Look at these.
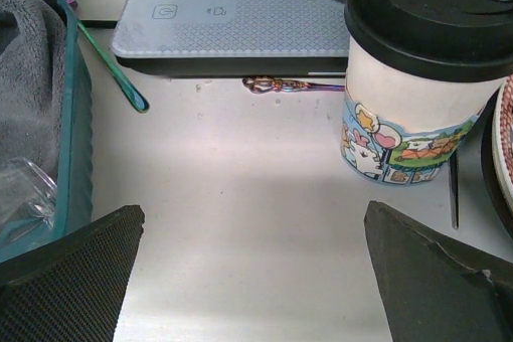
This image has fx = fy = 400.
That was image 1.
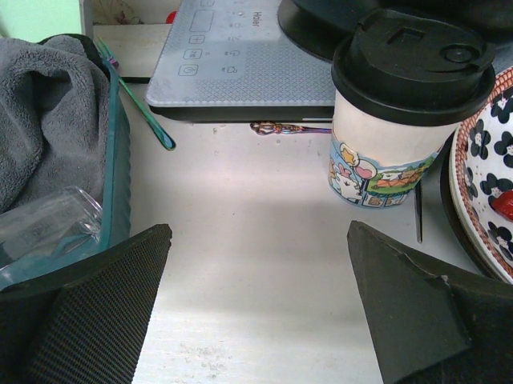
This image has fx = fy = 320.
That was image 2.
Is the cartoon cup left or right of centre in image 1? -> Right
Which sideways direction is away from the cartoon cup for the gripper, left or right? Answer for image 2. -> Left
